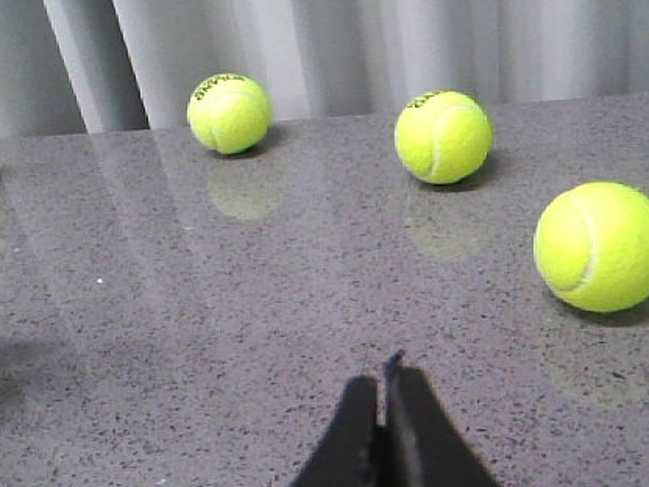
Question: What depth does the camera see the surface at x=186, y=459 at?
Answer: 0.356 meters

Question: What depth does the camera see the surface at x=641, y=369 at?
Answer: 0.352 meters

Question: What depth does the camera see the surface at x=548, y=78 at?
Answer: 0.663 meters

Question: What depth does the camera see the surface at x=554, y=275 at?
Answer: 0.380 meters

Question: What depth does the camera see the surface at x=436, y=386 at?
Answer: 0.367 meters

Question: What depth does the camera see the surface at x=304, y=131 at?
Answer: 0.677 meters

